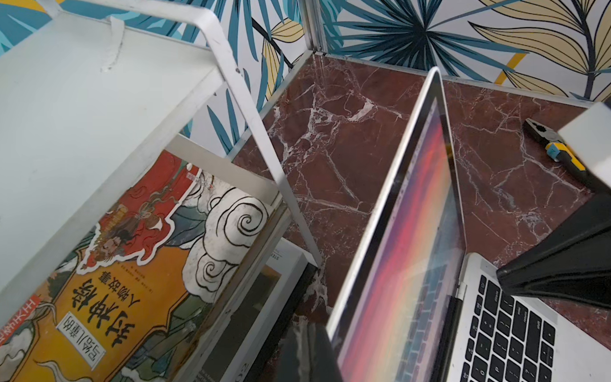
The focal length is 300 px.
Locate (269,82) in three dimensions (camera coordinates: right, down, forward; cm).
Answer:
(-8.5, -23.9, 68.2)

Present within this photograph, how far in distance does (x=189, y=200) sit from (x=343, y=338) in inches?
8.93

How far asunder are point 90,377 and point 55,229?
6.57 inches

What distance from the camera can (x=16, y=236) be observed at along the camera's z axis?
132 millimetres

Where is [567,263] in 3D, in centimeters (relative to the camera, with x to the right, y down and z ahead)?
(15.9, 4.1, 18.5)

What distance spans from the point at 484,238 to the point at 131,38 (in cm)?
46.9

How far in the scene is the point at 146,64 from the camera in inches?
7.09

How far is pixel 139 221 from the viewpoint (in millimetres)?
293

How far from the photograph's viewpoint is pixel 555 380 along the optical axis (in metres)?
0.296

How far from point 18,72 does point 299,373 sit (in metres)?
0.274

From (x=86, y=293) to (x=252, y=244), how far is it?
0.153 m

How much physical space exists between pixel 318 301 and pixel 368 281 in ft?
1.093

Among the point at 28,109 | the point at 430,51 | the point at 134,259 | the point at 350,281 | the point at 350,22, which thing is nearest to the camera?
the point at 350,281

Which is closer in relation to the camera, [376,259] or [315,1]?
[376,259]

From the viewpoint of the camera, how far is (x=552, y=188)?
447 millimetres

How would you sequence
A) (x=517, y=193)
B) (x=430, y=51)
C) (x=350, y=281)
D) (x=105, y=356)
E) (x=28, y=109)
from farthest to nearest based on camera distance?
(x=430, y=51)
(x=517, y=193)
(x=105, y=356)
(x=28, y=109)
(x=350, y=281)

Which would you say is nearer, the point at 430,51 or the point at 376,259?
the point at 376,259

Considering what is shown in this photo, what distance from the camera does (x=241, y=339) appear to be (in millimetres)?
383

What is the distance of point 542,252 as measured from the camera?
7.77 inches

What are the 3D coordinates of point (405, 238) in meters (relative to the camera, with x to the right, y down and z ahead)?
(0.050, 0.022, 0.153)

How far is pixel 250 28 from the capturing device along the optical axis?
0.579 meters

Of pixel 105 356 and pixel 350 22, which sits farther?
pixel 350 22

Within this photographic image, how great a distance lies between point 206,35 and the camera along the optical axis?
149 mm
